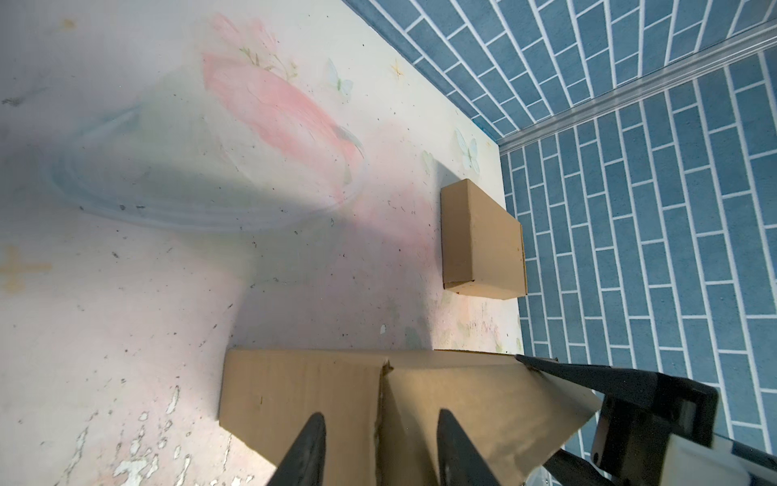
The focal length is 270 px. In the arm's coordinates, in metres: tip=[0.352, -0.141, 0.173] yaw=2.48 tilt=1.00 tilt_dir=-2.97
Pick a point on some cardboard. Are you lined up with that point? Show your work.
Cardboard: pixel (378, 393)
Going straight down, the gripper lands at: (375, 423)
Offset right in the picture ≈ 0.003 m
Offset up in the picture ≈ 0.009 m
Picture right, in the arm's axes = (cos(yaw), sin(yaw)) = (cos(2.48), sin(2.48)) = (-0.789, 0.614)
Picture up, in the arm's axes = (-sin(yaw), cos(yaw)) = (-0.614, -0.789)
Move = offset right × picture right + offset up × picture up = 0.003 × (-0.789, 0.614) + 0.009 × (-0.614, -0.789) = (-0.008, -0.005) m
Goal = tip + move = (0.352, -0.141) + (-0.008, -0.005) = (0.344, -0.146) m
Distance to move = √((-0.008)² + (-0.005)²) = 0.009 m
Lined up (within 0.02 m)? 0.009 < 0.02, so yes
